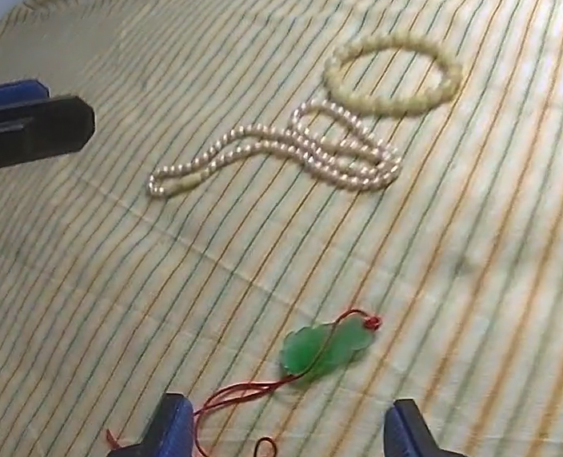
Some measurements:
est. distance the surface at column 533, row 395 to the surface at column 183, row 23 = 29 centimeters
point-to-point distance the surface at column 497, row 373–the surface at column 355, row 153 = 10 centimeters
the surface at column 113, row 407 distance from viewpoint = 17 centimeters
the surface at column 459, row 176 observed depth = 18 centimeters
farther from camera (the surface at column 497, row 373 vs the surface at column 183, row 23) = the surface at column 183, row 23
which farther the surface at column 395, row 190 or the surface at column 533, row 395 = the surface at column 395, row 190
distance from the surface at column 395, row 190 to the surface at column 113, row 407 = 14 centimeters
